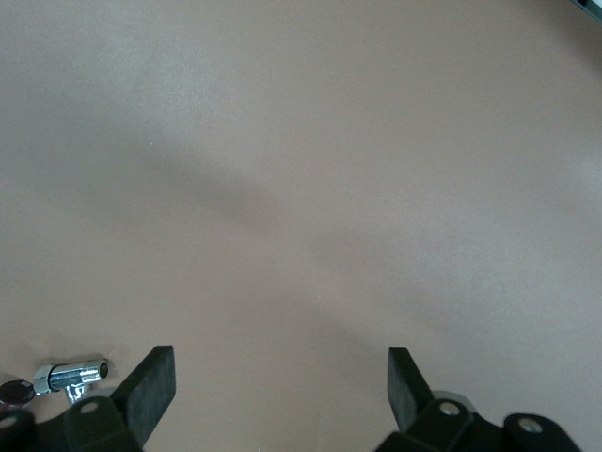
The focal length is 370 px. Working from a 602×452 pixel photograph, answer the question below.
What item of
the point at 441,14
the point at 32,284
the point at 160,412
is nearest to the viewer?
the point at 160,412

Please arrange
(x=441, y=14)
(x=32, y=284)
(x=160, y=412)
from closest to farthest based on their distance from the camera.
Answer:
(x=160, y=412)
(x=441, y=14)
(x=32, y=284)

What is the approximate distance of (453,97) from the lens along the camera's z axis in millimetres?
304

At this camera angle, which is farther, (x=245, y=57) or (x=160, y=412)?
(x=245, y=57)

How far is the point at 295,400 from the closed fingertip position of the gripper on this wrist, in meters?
0.209

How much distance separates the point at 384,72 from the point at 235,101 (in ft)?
0.414

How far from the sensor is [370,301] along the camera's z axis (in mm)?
332

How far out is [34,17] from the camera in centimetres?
29.5

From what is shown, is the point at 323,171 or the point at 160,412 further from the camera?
the point at 323,171

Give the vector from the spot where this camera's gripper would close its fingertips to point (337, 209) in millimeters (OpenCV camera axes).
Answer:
(39, -80, 155)

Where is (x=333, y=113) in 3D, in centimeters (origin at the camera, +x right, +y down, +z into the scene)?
(2.5, -9.8, 30.6)

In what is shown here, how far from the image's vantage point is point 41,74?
0.990 feet

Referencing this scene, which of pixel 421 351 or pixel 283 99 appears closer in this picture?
pixel 283 99

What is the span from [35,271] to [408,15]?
39.3 cm

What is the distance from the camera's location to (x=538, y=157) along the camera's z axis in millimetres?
311

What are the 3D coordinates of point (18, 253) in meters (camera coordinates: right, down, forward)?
(-0.257, 0.021, 0.325)

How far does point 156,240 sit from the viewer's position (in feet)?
1.060

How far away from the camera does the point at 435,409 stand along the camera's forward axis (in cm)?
10.8

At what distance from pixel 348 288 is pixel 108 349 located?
232 mm

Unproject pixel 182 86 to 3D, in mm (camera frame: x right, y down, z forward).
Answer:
(-101, -120, 303)

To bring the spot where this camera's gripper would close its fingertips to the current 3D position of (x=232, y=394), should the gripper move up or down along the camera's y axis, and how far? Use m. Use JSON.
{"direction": "down", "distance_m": 0.094}

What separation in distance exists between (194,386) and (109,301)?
112 millimetres

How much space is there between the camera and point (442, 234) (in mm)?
322

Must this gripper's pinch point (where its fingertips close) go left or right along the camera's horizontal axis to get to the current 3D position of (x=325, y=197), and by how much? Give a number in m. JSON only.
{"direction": "right", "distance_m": 0.029}

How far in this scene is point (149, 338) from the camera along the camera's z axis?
1.107 ft

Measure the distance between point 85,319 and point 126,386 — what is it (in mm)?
260

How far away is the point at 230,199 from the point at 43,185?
6.48 inches
